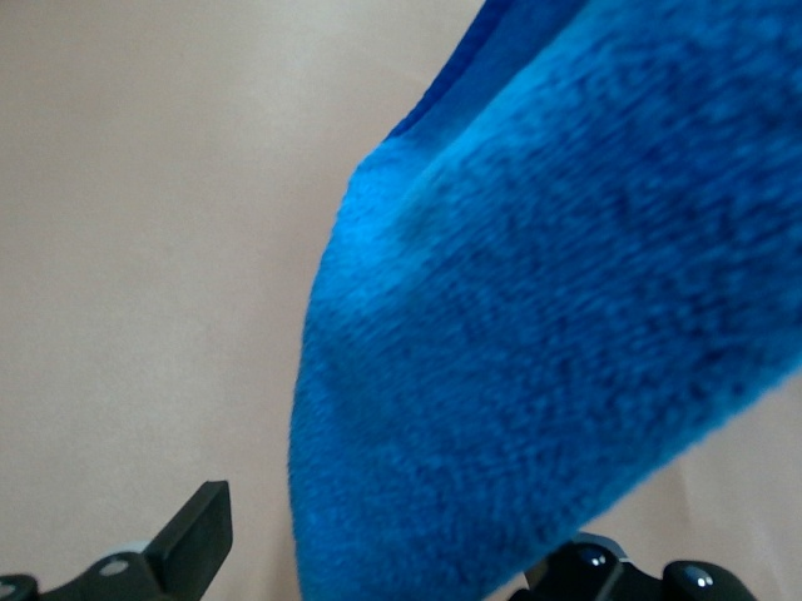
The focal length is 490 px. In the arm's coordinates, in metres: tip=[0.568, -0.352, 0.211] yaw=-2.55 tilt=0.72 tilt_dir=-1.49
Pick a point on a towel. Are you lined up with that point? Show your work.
Towel: at (552, 326)
Going straight down, the gripper lands at: (374, 489)
Error right in the image: about 0.019 m
Error up in the image: about 0.027 m
Image right, in the arm's axes = (cos(yaw), sin(yaw)) = (cos(-2.55), sin(-2.55)) = (-0.830, -0.558)
Image up, in the arm's axes = (-sin(yaw), cos(yaw)) = (0.558, -0.830)
Move = error right * image right + error up * image up = 0.019 * (-0.830, -0.558) + 0.027 * (0.558, -0.830) = (-0.001, -0.033) m
Target = tip + move = (0.568, -0.352) + (-0.001, -0.033) = (0.567, -0.385) m
Distance to move = sqrt((-0.001)^2 + (-0.033)^2) = 0.033 m
Lined up (within 0.02 m)? 0.033 >= 0.02, so no
